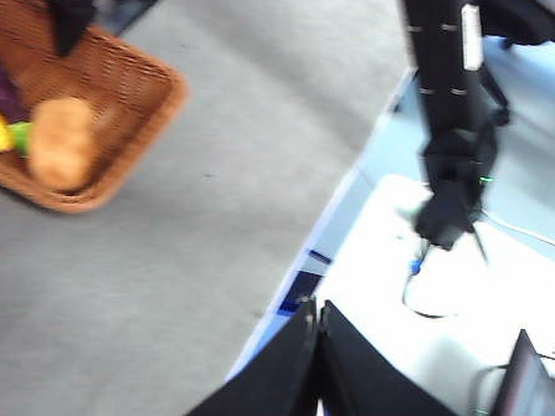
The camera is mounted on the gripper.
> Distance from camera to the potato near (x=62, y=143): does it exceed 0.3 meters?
Yep.
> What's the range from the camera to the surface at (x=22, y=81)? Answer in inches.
Approx. 23.7 inches.
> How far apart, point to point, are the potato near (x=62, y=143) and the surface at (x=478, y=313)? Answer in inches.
Approx. 18.2 inches.
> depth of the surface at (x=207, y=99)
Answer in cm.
Approx. 66.7 centimeters.
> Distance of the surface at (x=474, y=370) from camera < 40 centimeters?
Nope.
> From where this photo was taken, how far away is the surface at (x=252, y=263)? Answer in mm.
Approx. 575 millimeters.
